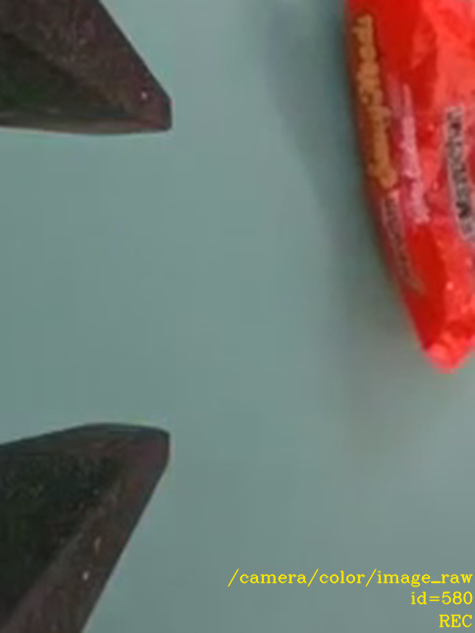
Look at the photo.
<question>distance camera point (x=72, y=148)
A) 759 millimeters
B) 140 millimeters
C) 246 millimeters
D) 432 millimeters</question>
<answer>C</answer>
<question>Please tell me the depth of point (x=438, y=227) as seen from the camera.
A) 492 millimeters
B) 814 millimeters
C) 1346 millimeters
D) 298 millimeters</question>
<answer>D</answer>
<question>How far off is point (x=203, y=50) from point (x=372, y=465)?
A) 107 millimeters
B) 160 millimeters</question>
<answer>B</answer>
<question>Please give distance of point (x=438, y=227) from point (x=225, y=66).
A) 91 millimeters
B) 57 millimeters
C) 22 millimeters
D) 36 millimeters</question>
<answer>A</answer>
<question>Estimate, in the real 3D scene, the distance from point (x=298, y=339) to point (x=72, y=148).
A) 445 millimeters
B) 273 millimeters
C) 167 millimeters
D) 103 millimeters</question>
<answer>D</answer>
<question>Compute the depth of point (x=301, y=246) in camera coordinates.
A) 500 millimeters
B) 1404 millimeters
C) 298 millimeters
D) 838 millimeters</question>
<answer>C</answer>
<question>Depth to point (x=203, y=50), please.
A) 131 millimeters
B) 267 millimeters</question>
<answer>B</answer>
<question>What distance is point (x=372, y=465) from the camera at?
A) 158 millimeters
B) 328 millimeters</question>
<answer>B</answer>
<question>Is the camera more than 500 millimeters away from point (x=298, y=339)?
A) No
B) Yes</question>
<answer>A</answer>
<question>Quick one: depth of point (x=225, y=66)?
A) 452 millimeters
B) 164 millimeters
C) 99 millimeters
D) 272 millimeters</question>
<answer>D</answer>
